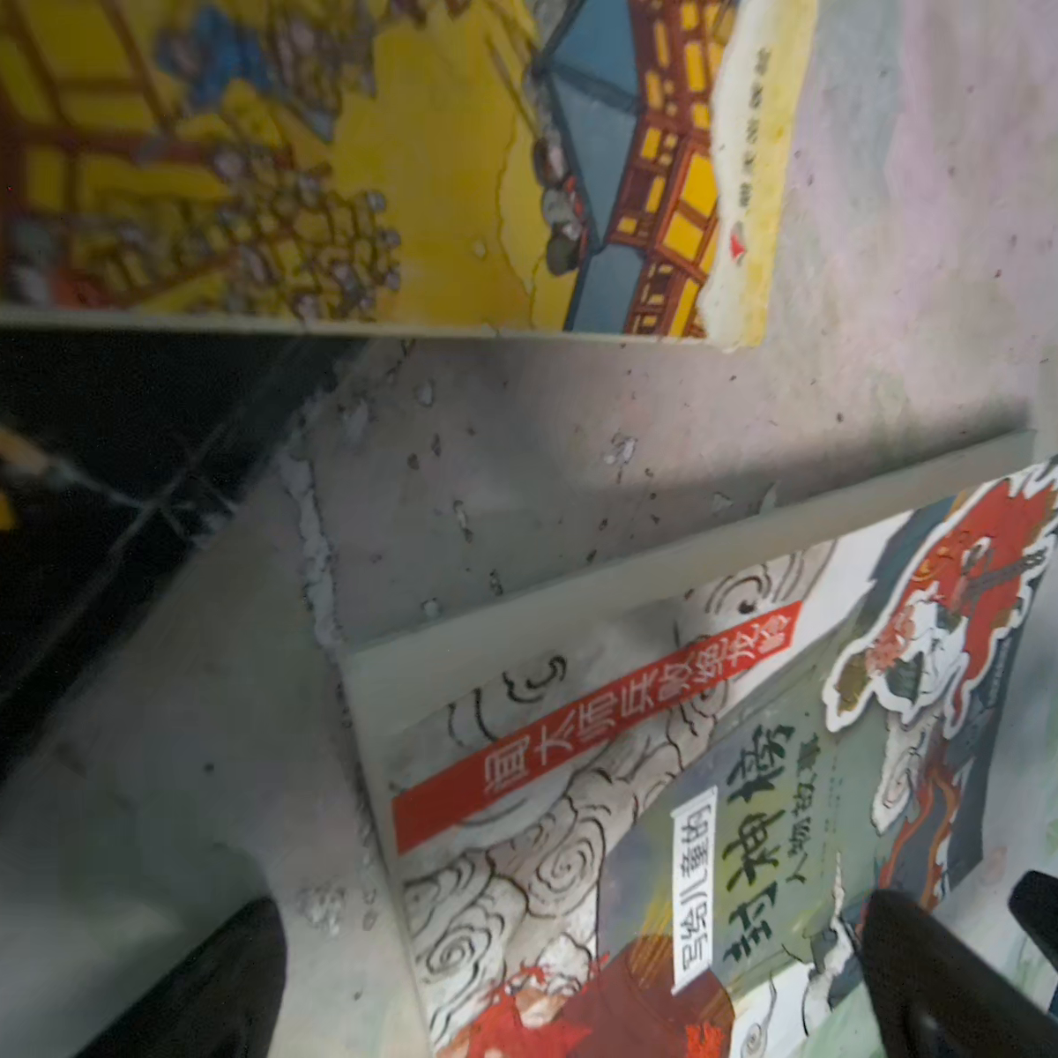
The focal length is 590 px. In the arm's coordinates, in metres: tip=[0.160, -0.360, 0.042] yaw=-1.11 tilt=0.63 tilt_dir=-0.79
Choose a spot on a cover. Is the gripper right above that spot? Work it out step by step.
Cover: pixel (656, 809)
Going straight down, the gripper lands at: (526, 842)
Error right in the image ≈ 0.033 m
Error up in the image ≈ -0.008 m (measured parallel to the ground, though from here the point appears above the landing spot)
Image right, in the arm's axes = (cos(yaw), sin(yaw)) = (cos(-1.11), sin(-1.11)) = (0.445, -0.896)
Image up, in the arm's axes = (-sin(yaw), cos(yaw)) = (0.896, 0.445)
Move = error right × image right + error up × image up = 0.033 × (0.445, -0.896) + (-0.008) × (0.896, 0.445) = (0.008, -0.033) m
Goal = tip + move = (0.160, -0.360) + (0.008, -0.033) = (0.168, -0.393) m
Length of the move = √(0.008² + (-0.033)²) = 0.034 m
Lined up (within 0.02 m)? 0.034 ≥ 0.02, so no
